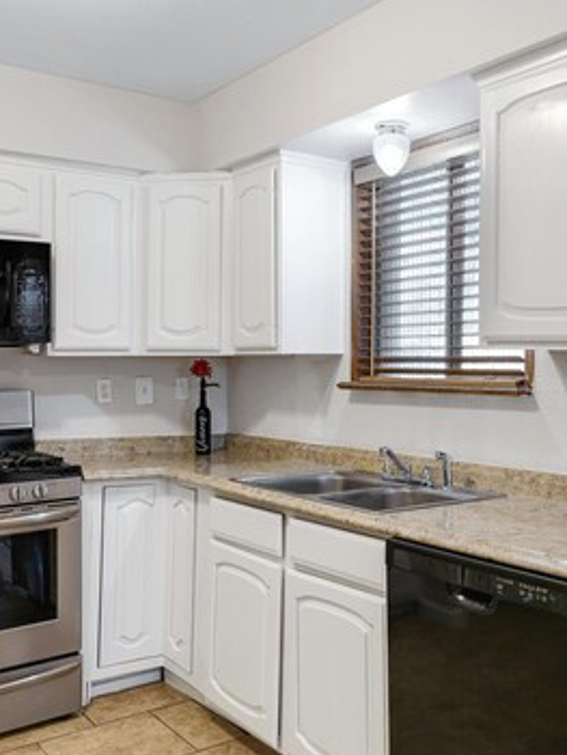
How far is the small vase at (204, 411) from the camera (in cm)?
374.8
